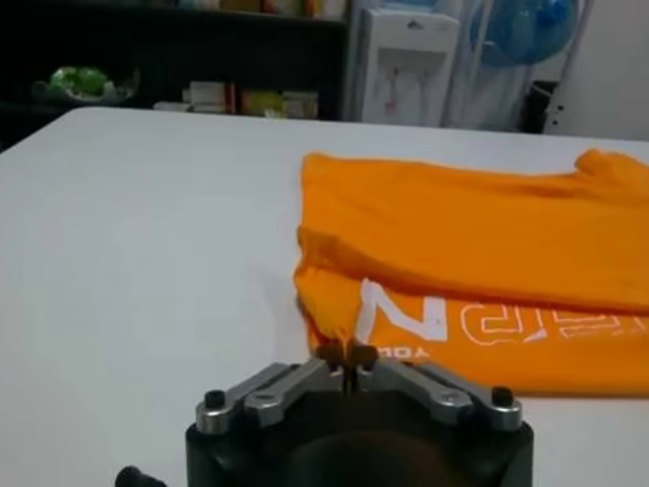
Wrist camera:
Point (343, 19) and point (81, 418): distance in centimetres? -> 154.6 cm
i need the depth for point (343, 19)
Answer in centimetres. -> 148.5 cm
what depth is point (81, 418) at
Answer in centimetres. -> 19.9 cm
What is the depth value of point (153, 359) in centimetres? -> 23.3 cm
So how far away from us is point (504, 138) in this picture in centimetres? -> 61.7 cm
